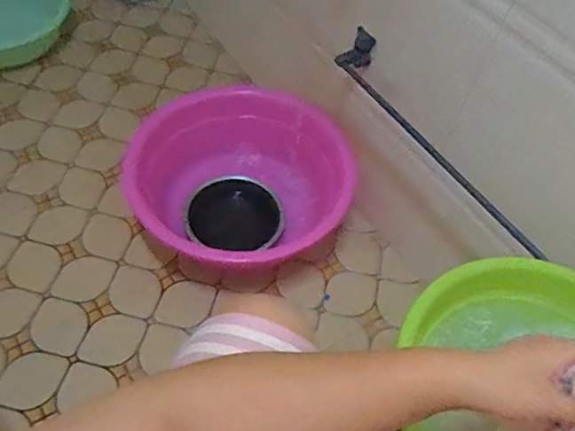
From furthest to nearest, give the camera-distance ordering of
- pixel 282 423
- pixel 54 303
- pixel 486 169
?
pixel 54 303 > pixel 486 169 > pixel 282 423

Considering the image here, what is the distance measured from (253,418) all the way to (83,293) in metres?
0.73

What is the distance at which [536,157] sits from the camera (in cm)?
78.5

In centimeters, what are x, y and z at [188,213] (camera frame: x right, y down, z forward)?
(-20.2, -0.5, 105.2)

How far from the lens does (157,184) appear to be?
112.8 cm

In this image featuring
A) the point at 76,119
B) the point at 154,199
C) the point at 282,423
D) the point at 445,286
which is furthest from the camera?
the point at 76,119

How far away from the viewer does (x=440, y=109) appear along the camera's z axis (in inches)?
33.25

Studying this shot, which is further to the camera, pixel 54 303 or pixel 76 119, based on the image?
pixel 76 119

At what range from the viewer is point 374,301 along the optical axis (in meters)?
1.04

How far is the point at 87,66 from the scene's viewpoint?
135.5 cm

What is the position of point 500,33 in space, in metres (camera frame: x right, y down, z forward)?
(0.302, -0.258, 0.729)

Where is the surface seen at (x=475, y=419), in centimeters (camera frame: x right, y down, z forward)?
(20.7, 22.4, 56.7)

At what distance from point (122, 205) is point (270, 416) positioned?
32.89 inches

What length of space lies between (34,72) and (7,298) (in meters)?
0.61

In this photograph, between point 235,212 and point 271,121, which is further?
point 271,121

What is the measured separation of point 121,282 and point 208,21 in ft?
2.49

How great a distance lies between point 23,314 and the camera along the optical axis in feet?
3.18

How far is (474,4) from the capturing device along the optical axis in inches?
29.25

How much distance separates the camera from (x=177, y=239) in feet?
3.19

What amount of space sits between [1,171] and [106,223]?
0.956 feet

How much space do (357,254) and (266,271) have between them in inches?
8.77

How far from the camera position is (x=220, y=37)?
1420mm

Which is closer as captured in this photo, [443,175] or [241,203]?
[443,175]
